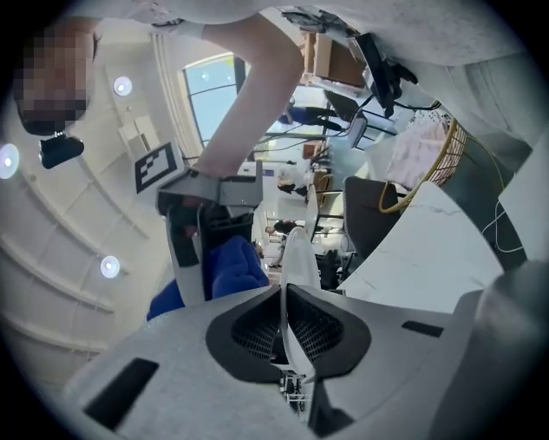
[request] How much further away from here is pixel (292,202) than pixel (365,241) (centimetres)? Tell me briefly.
[reply] Around 505 centimeters deeper.
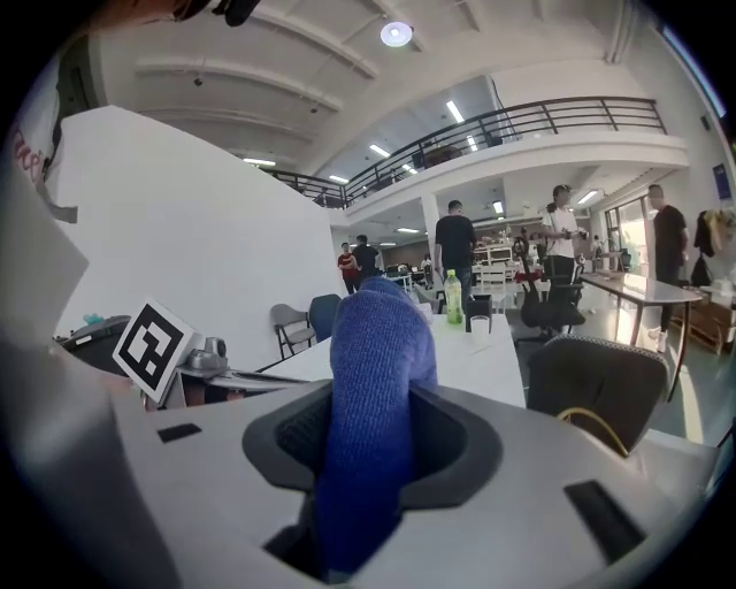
[request] How much further away from here is pixel (352,199) than pixel (267,211) (centimetres)? Tell me briefly.
[reply] Around 296 centimeters deeper.
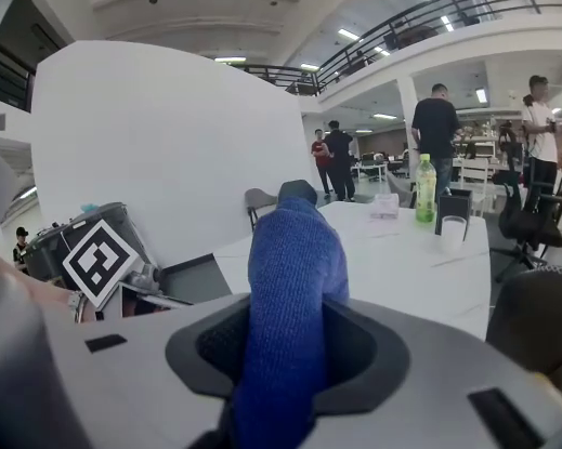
[request] How much further away from here is pixel (390,78) than pixel (161,135) (centimetres)? Tell me briefly.
[reply] Around 49 centimeters deeper.
